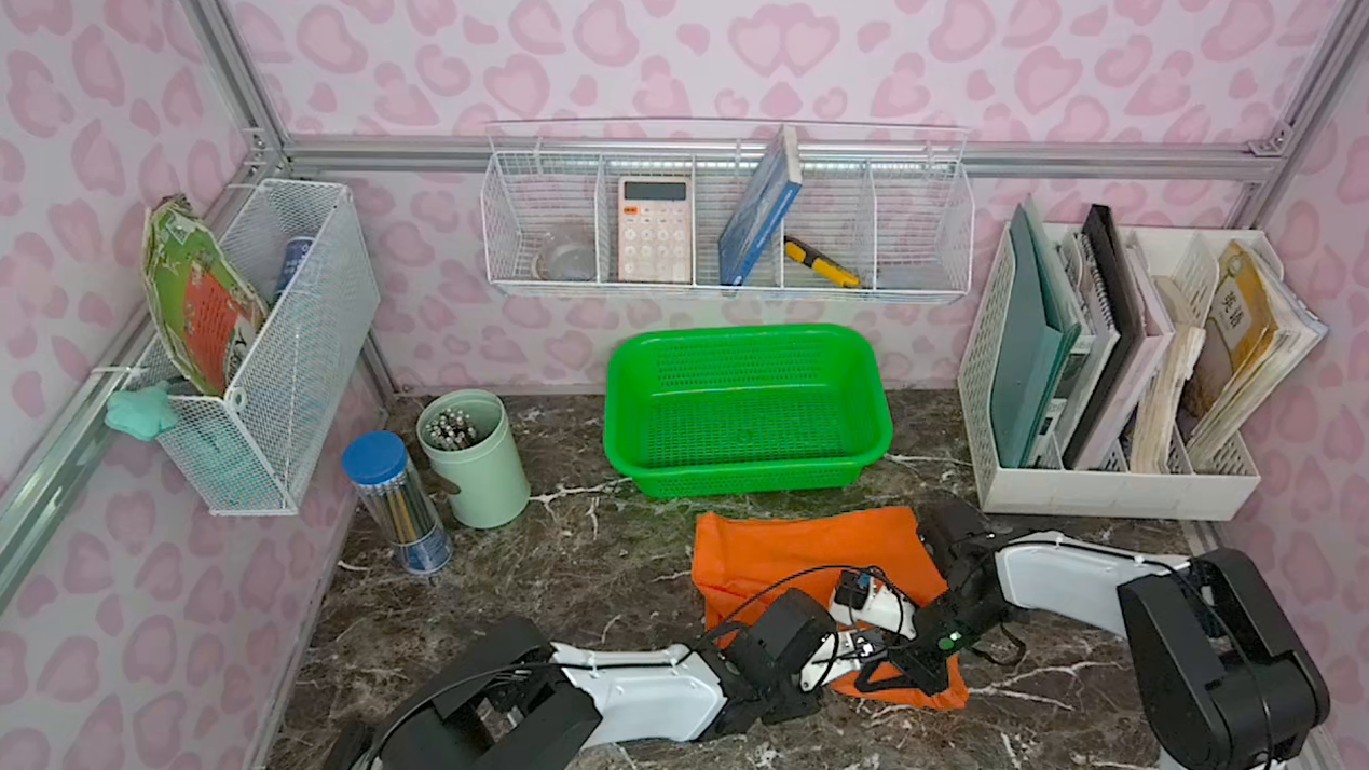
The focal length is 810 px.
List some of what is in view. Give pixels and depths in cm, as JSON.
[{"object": "white file organizer", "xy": [1062, 367], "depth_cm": 88.3}, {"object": "green plastic basket", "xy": [706, 410], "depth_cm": 120.8}, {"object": "mint green pen cup", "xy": [468, 429], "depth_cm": 95.4}, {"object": "teal folder", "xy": [1038, 346], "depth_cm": 88.2}]
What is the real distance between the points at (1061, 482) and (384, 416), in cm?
99.8
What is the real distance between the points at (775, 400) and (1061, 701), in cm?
56.2
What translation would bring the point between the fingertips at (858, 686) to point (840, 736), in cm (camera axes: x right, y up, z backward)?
-2.1, -5.1, 1.4
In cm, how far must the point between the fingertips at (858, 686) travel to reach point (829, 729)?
5.7
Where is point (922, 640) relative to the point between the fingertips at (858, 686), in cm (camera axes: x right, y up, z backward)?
5.5, 6.9, 7.3
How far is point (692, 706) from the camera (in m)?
0.630
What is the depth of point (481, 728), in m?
0.514
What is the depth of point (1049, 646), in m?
0.957
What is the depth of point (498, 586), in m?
1.024
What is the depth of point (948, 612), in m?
0.826
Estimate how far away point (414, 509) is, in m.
0.945
